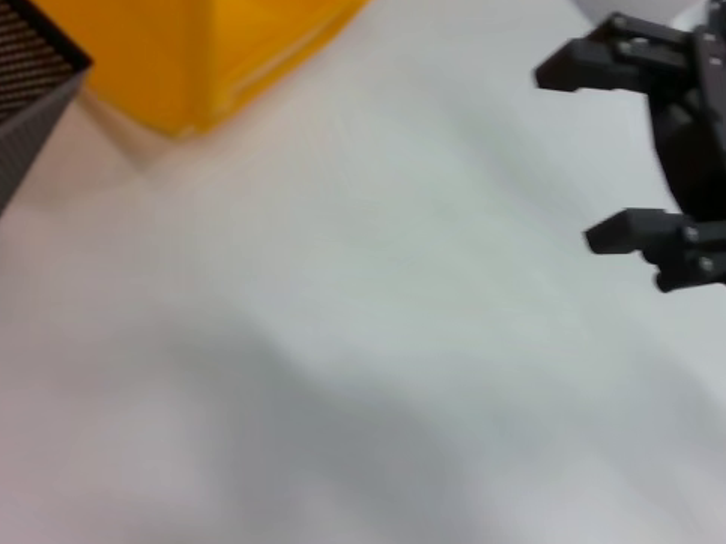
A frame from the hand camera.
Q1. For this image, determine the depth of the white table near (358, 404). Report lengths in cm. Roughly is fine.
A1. 41cm

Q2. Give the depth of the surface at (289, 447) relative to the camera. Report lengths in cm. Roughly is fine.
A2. 38cm

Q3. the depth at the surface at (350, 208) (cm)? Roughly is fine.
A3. 45cm

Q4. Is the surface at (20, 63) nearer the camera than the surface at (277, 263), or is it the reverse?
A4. the surface at (20, 63)

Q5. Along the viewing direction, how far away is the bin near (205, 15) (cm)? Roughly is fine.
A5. 32cm

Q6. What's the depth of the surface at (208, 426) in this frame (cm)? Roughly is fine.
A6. 36cm

